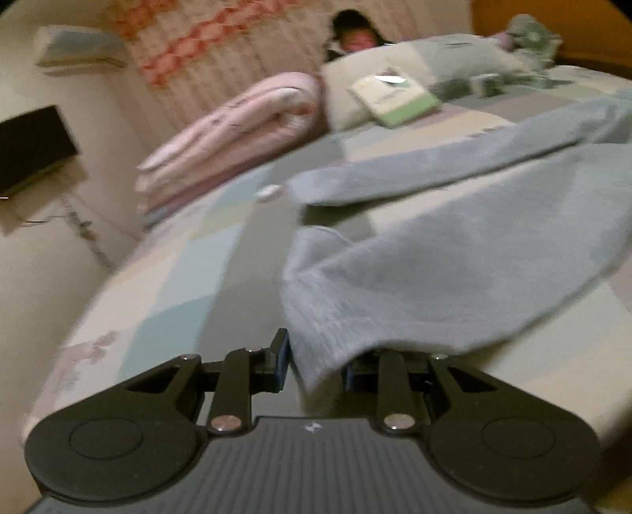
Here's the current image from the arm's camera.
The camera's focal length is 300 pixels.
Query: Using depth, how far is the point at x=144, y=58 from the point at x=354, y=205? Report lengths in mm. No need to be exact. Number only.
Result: 2749
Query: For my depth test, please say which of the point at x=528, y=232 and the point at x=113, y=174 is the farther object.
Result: point at x=113, y=174
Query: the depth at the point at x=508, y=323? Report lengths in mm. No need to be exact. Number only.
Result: 164
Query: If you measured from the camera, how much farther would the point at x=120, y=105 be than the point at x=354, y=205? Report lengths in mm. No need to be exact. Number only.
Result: 1436
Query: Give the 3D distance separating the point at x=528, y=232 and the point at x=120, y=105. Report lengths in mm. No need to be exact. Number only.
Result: 2830
